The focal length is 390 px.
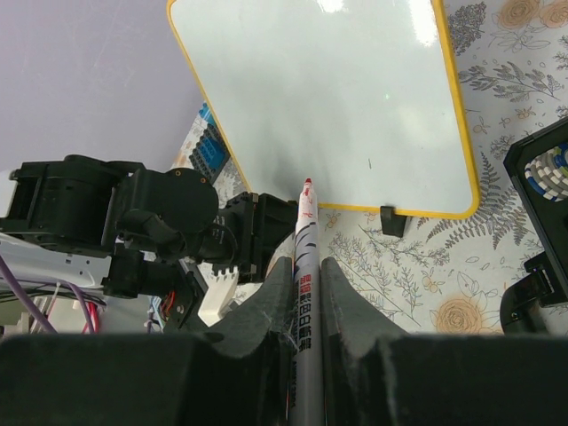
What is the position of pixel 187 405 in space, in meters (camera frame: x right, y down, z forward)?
(-0.009, 0.017, 0.035)

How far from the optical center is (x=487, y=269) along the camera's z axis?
328 mm

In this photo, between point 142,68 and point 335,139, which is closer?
point 335,139

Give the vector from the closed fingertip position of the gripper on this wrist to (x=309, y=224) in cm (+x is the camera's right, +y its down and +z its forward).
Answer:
(0.1, -1.5, 1.0)

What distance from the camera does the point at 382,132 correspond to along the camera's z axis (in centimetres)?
34.8

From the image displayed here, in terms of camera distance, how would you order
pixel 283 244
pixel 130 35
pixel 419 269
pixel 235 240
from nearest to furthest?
pixel 419 269 < pixel 235 240 < pixel 283 244 < pixel 130 35

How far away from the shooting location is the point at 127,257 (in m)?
0.659

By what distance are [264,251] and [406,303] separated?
16.0cm

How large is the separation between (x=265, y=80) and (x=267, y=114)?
4.2 cm

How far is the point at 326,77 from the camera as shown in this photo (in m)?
0.360

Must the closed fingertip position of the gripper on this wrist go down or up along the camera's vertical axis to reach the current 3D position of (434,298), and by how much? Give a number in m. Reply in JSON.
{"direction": "down", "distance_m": 0.062}

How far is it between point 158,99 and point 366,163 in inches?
25.44

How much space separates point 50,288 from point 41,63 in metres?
0.549

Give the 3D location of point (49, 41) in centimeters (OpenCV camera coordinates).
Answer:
(-43.4, -31.9, 74.0)

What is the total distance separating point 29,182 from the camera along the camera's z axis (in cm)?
34.4

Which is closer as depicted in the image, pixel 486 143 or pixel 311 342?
pixel 311 342

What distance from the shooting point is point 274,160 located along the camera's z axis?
1.624ft

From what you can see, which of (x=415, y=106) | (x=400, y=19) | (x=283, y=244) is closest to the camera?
(x=400, y=19)

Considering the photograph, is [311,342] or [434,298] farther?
[434,298]

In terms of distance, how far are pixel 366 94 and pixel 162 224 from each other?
0.674ft

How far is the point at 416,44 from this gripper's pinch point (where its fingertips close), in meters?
0.213

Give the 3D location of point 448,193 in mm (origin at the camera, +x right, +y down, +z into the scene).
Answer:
(146, -17, 331)

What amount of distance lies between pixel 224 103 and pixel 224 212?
0.159 m

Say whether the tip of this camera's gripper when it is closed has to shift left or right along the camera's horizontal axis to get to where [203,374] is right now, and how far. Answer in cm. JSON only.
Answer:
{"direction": "left", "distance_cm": 1.8}

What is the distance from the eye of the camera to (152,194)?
306 mm

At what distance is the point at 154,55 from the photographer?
83.3 centimetres

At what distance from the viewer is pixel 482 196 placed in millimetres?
349
